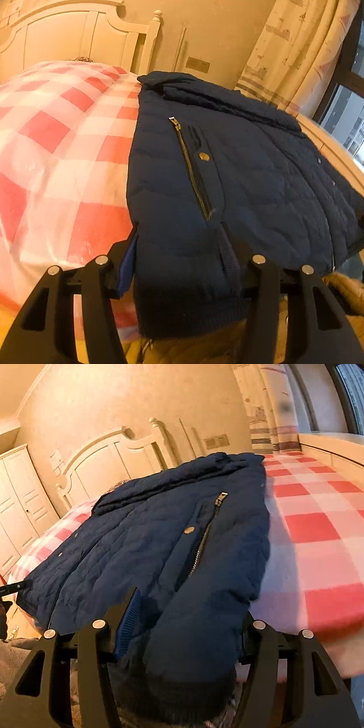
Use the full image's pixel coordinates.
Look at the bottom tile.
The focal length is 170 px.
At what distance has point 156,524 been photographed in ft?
0.746

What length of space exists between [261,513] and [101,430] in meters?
1.661

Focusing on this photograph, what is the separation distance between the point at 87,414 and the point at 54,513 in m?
1.500

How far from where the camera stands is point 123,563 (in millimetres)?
174

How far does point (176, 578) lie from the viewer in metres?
0.141

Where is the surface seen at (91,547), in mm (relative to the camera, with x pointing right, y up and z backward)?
(-149, -2, -256)

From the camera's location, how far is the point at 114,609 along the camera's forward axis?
0.281 ft

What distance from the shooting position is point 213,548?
148mm

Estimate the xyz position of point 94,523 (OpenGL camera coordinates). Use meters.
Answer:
(-0.230, 0.060, -0.413)

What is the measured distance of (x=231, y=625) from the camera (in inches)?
3.08

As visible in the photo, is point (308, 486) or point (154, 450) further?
point (154, 450)

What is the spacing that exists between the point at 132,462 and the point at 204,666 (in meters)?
1.518

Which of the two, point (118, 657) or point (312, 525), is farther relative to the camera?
point (312, 525)

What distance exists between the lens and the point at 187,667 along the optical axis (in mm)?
65

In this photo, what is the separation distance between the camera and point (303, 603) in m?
0.091

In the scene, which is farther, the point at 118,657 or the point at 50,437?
the point at 50,437

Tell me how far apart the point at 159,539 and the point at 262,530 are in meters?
0.112
